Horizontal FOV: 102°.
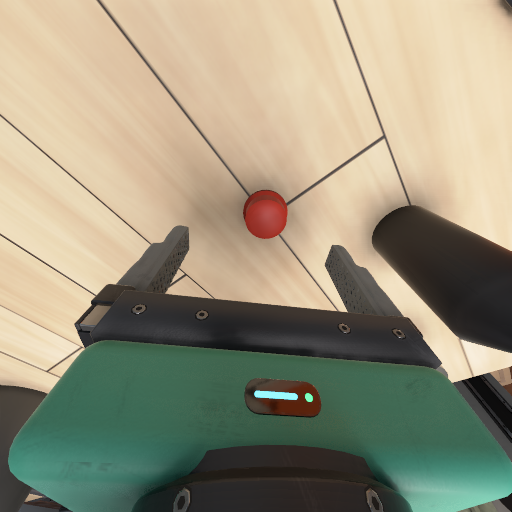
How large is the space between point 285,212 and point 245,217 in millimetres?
36

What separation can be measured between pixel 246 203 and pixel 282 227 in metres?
0.04

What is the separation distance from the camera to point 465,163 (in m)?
0.18

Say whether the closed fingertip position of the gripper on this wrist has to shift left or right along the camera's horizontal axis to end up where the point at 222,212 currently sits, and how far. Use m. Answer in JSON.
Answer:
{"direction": "left", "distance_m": 0.037}

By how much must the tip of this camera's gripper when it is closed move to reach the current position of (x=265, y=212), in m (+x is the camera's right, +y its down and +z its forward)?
(0.005, -0.031, 0.016)

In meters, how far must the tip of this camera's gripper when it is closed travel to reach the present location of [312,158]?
0.09

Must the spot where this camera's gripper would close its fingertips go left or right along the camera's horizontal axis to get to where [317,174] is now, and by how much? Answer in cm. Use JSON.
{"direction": "right", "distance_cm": 5.3}

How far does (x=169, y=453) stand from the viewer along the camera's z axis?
4.1 cm

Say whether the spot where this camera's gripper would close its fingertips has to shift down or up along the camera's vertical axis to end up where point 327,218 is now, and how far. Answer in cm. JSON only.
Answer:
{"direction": "up", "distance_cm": 3.1}

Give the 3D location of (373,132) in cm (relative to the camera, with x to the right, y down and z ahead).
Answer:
(9.7, -10.2, 17.1)

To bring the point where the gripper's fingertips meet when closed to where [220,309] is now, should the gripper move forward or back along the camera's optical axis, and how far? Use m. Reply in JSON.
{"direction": "back", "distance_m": 0.091}

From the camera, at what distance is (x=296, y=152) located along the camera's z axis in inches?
7.05

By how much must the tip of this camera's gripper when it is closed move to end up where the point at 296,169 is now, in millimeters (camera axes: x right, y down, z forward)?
(33, -70, 22)

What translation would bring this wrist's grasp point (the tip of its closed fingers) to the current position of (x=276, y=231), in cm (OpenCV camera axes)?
(1.5, -1.5, 2.6)

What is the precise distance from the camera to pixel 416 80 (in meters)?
0.15

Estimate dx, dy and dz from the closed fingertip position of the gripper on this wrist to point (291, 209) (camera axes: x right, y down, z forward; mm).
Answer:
(32, -39, 42)

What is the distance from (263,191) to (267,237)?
0.04 metres

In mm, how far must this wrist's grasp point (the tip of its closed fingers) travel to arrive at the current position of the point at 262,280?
97

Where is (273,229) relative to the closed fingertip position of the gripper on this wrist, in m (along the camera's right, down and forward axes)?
(0.013, -0.017, 0.025)

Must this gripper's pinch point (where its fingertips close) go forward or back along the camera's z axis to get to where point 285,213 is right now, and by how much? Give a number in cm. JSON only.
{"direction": "forward", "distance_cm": 2.0}
